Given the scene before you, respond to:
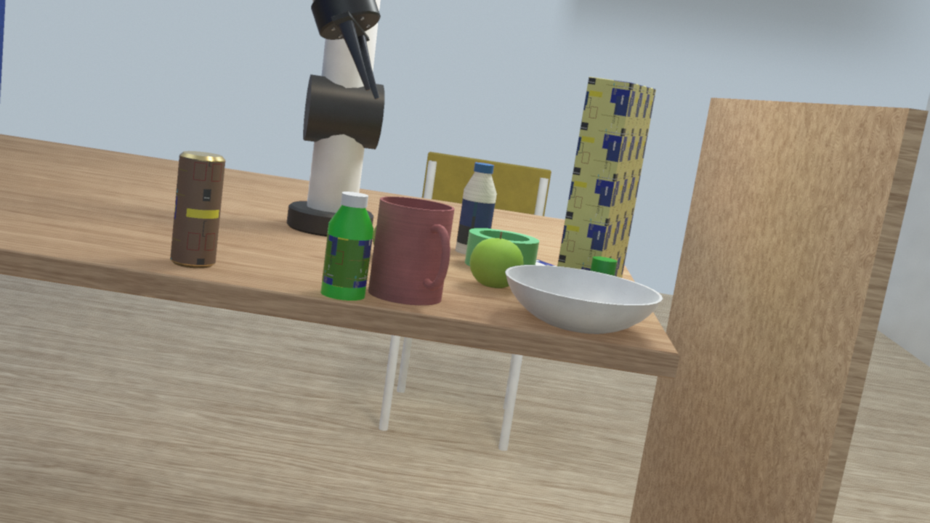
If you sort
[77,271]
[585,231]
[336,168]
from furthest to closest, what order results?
[336,168] → [585,231] → [77,271]

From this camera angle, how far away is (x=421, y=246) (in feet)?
3.58

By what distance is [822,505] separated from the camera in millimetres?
1075

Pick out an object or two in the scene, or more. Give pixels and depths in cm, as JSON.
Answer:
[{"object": "bottle", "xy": [348, 250], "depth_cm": 107.0}, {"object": "bowl", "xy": [584, 289], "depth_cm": 120.4}]

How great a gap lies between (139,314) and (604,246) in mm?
2952

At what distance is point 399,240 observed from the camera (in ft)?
3.58

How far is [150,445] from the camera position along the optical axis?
261.1 centimetres

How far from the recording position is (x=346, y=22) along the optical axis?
113.5cm

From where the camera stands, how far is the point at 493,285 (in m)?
1.24

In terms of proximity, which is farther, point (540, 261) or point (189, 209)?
point (540, 261)

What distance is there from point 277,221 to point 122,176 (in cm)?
41.8

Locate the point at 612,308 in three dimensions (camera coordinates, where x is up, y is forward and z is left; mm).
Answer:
(-51, 1039, -161)

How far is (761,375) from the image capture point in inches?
53.46

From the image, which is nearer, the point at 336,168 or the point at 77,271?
the point at 77,271

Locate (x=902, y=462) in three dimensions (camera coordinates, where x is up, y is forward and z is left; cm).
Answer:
(-71.7, 338.8, -156.0)

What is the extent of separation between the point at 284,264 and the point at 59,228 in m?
0.30

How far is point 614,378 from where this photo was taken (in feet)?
12.79

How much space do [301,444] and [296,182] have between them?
3.408ft
